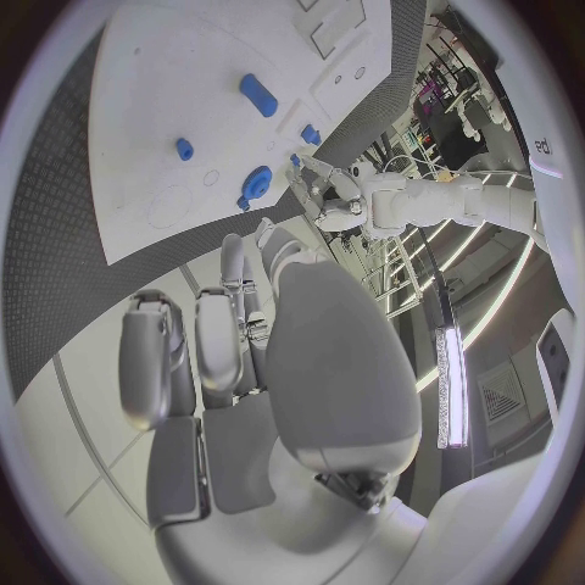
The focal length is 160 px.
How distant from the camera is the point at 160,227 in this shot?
0.603 ft

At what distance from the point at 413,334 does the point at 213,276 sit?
9.164 ft

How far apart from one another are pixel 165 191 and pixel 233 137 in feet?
0.317

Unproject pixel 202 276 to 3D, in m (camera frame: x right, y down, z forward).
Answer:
(-0.617, -0.093, 1.108)

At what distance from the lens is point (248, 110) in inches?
5.43

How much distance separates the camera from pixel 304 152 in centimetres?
29.9

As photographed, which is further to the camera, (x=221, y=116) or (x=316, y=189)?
(x=316, y=189)

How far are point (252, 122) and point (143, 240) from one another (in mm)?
194

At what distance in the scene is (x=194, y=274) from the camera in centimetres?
105.7

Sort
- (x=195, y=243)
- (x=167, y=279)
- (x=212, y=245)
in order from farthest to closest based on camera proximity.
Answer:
(x=167, y=279)
(x=212, y=245)
(x=195, y=243)

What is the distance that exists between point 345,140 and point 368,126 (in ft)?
0.324

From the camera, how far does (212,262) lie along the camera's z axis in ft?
3.951

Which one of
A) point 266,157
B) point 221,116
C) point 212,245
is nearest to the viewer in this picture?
point 221,116

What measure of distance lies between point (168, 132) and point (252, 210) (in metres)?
0.289

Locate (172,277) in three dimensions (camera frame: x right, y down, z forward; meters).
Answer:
(-0.754, -0.077, 0.923)

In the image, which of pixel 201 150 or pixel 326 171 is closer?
pixel 201 150

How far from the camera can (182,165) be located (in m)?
0.138

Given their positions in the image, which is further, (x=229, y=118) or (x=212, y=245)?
(x=212, y=245)

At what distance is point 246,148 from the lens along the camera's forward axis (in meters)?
0.191

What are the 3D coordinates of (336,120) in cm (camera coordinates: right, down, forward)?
(10.1, -27.8, 25.2)

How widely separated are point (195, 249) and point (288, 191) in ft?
0.922

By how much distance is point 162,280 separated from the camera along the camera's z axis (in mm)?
856

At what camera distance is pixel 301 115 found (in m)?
0.188
